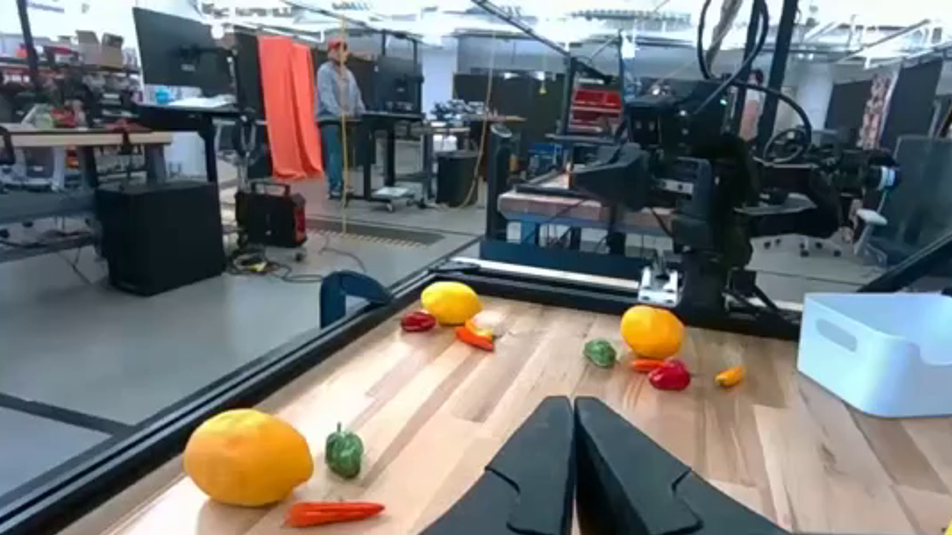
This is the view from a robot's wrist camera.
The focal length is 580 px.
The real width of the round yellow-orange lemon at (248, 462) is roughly 6.6 cm.
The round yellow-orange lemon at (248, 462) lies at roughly 33.9 cm from the camera.
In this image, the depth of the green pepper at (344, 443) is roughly 39.7 cm.
